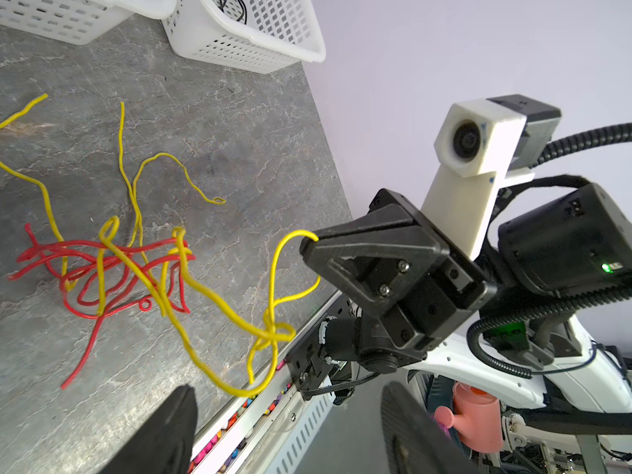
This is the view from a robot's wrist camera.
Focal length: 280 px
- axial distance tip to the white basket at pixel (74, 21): 21.9 cm
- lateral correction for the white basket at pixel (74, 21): left
